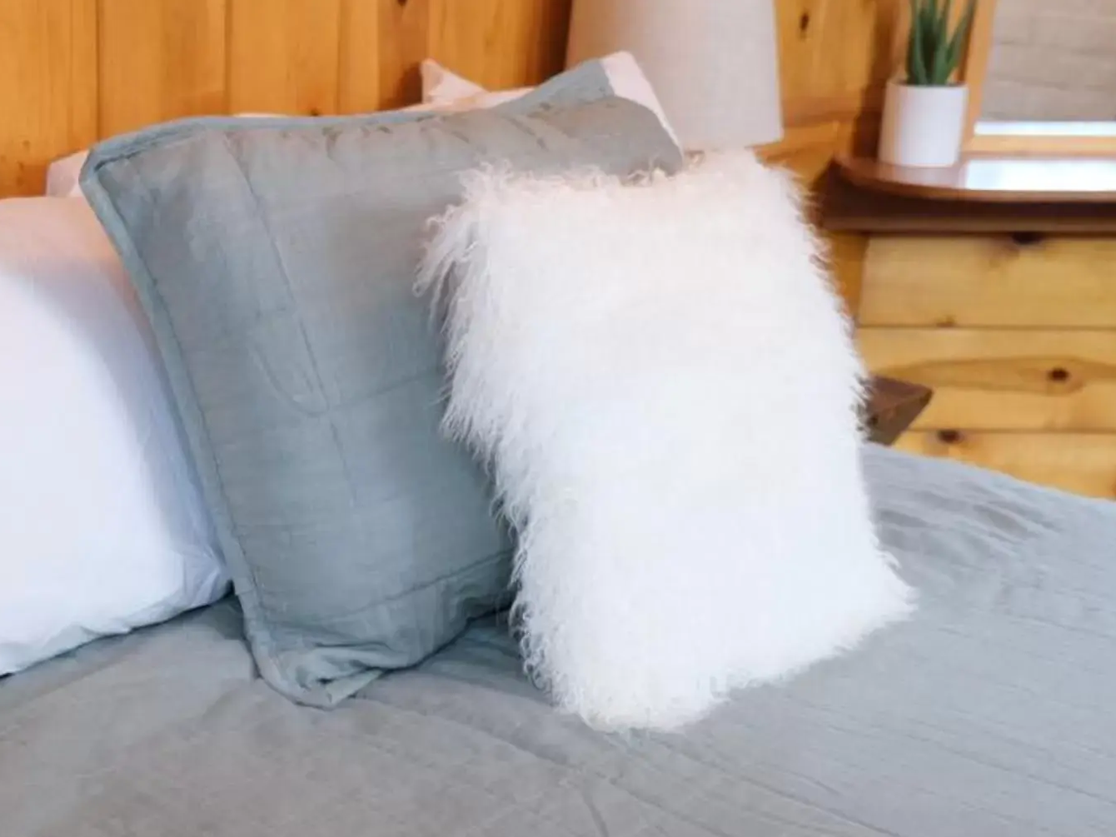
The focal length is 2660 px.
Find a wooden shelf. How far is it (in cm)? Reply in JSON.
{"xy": [1095, 196], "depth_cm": 386.1}
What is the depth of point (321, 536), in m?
2.44
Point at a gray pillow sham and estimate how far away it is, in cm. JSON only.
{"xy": [333, 359], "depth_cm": 241.5}
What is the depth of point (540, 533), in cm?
242.1
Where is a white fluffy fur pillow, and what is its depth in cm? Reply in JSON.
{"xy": [665, 431], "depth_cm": 241.1}
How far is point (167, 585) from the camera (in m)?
2.52
